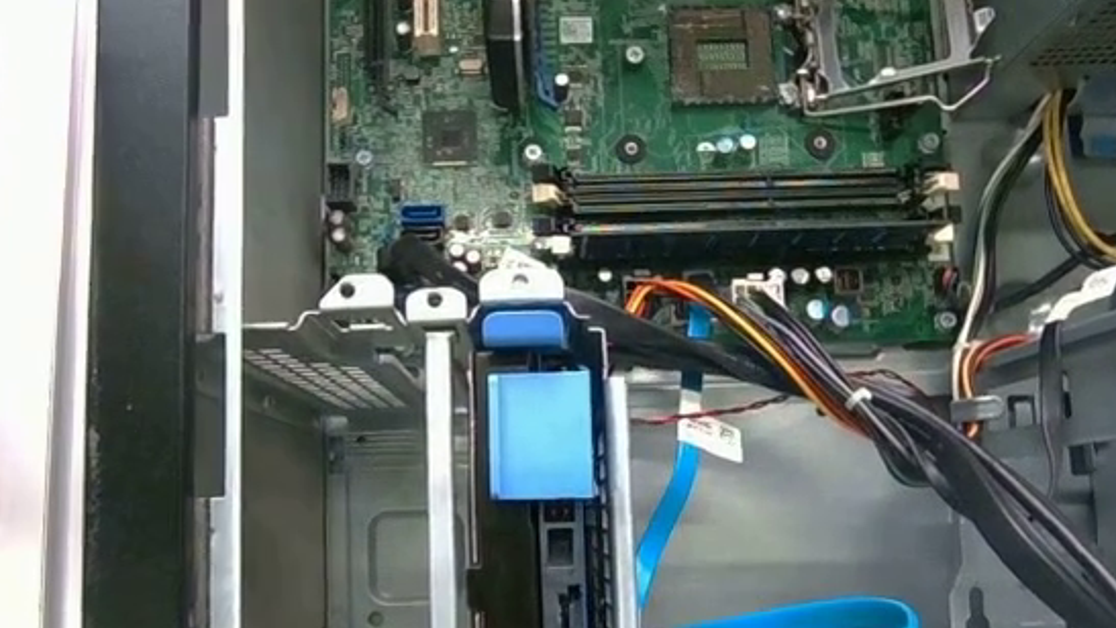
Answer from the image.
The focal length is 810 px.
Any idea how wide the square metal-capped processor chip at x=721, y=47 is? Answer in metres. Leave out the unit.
0.041
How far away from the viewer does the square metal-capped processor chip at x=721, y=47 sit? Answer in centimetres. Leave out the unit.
32.7
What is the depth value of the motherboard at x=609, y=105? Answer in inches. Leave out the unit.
12.8
